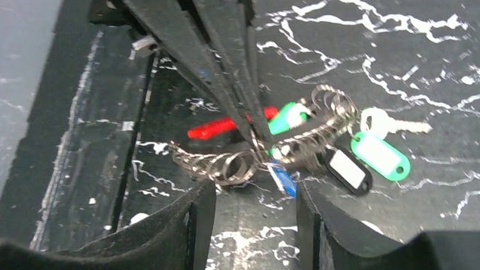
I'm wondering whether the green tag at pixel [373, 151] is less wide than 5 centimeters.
Yes.

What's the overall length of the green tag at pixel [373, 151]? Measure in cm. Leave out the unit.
4.9

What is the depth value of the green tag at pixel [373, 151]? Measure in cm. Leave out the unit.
25.1

